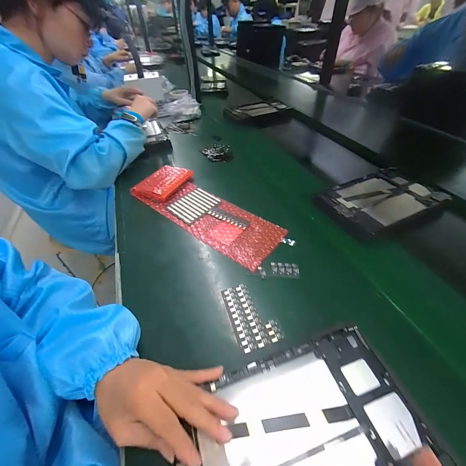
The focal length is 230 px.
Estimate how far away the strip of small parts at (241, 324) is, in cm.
33.4
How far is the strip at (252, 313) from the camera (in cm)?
33.8
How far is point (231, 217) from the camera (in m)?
0.482
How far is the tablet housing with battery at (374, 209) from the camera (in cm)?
49.7
